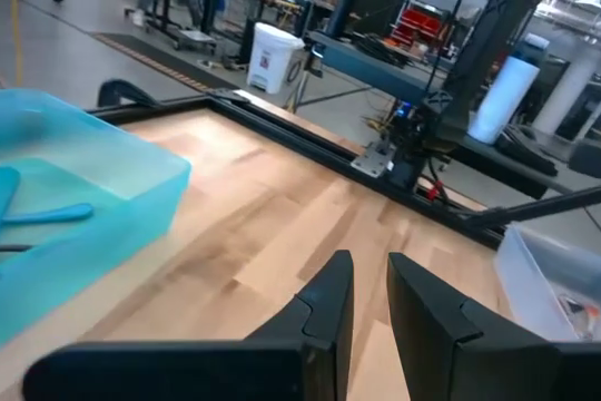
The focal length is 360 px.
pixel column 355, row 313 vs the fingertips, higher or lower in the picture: lower
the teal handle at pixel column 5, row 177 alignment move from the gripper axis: 12.0 inches left, 1.2 inches down
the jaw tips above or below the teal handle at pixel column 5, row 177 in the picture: below
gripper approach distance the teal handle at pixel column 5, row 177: 8.1 inches
